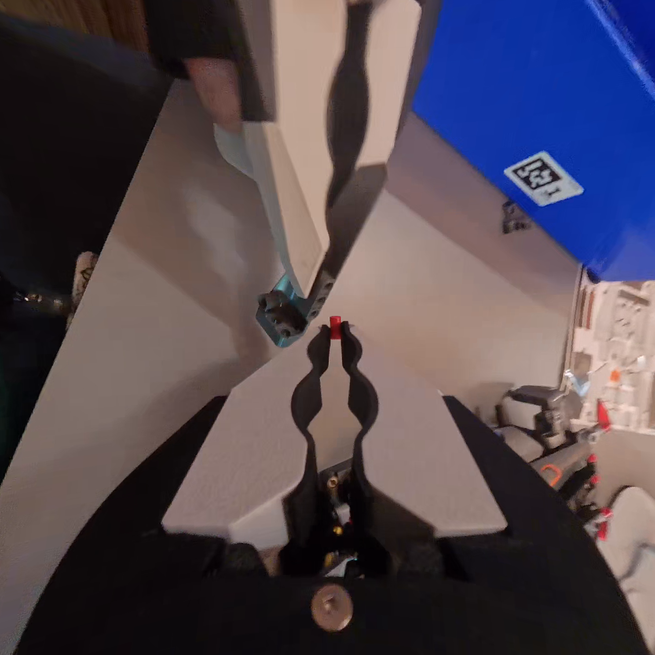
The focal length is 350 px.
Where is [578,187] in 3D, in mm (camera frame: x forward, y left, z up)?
(220, -152, 81)

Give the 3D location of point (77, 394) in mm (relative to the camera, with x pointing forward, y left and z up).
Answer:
(161, 113, -32)

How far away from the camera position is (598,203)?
0.730ft

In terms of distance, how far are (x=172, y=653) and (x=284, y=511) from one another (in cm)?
2.7

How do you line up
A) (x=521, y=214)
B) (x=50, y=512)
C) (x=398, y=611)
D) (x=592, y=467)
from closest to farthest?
(x=398, y=611)
(x=50, y=512)
(x=592, y=467)
(x=521, y=214)

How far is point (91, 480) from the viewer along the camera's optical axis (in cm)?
16.1

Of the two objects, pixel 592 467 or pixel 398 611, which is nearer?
pixel 398 611

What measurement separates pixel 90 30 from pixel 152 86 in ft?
0.924

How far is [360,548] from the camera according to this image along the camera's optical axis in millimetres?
175

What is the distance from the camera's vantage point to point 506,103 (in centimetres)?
19.3

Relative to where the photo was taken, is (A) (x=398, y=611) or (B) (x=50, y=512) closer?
(A) (x=398, y=611)

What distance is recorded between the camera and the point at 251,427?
8.3 centimetres

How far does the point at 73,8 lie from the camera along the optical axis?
44.2cm

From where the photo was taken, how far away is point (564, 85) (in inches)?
6.65

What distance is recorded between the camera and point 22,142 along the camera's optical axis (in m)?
0.226

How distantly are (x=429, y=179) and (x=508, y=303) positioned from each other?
0.106 metres

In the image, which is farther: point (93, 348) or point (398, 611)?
point (93, 348)

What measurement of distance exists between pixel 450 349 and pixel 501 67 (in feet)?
0.497

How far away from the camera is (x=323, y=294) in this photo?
0.503 ft

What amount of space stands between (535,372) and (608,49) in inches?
7.85

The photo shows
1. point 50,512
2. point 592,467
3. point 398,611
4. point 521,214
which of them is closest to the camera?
point 398,611

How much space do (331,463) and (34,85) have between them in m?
0.299

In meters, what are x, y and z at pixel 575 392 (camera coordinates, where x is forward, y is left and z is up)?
(0.289, -0.210, -0.057)
